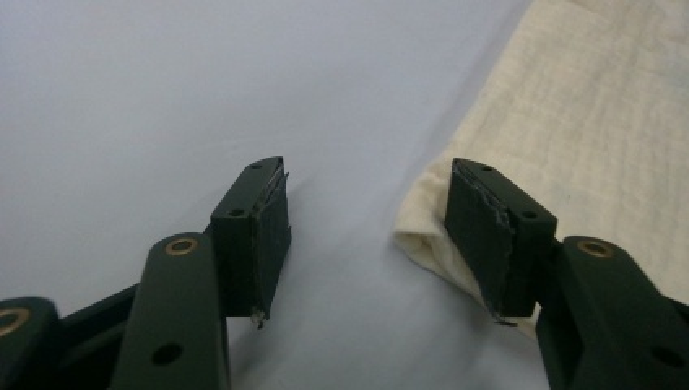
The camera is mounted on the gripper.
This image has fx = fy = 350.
### Checking: how far is pixel <524, 301> from my camera right now?
Options: 37 cm | 21 cm | 7 cm | 12 cm
7 cm

### How much distance separates the camera from the cloth at <602, 122>?
Options: 12 cm | 6 cm | 3 cm | 2 cm
12 cm

### is pixel <317, 181> behind pixel <272, 259> depth-wise
Options: No | Yes
Yes

### If you stretched a string from the cloth at <602, 122> straight to pixel <317, 181>, how long would it be?
Options: 22 cm | 49 cm | 10 cm
10 cm

### How much distance lies between pixel <524, 51> and pixel <486, 95>, point to point?
Options: 3 cm | 2 cm
3 cm

### Next, the distance between pixel <509, 163> and pixel <524, 301>.
Options: 3 cm | 9 cm | 5 cm
5 cm

